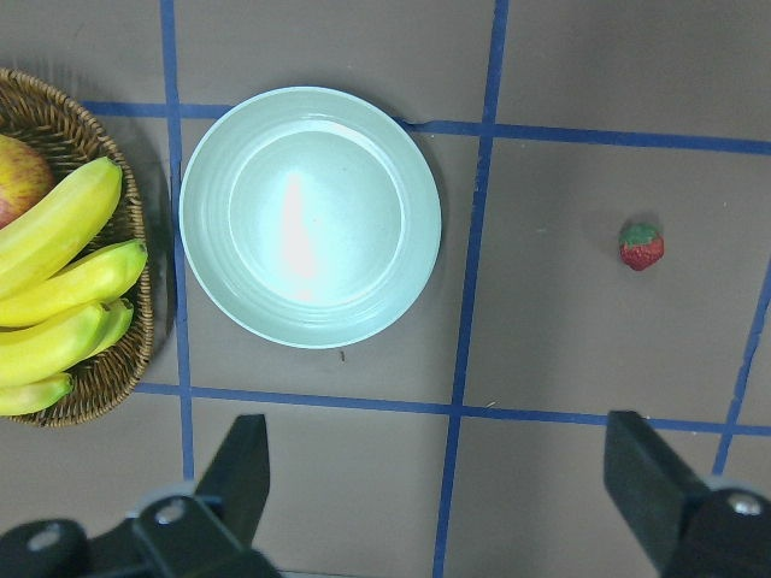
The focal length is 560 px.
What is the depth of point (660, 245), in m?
0.42
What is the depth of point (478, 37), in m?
0.40
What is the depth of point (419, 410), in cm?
49.7
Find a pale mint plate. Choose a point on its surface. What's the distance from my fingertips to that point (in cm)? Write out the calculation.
Where the fingertips would meet: pixel (435, 424), depth ~ 15.9 cm
Pale mint plate: pixel (311, 216), depth ~ 44.1 cm
Forward = object depth - fingertip depth = 44.1 - 15.9 = 28.2 cm
Right of the fingertips ~ -7.7 cm
Down from the fingertips ~ -9.4 cm
Total distance = sqrt(forward**2 + right**2 + down**2) = sqrt(28.2**2 + (-7.7)**2 + (-9.4)**2) = 30.7 cm
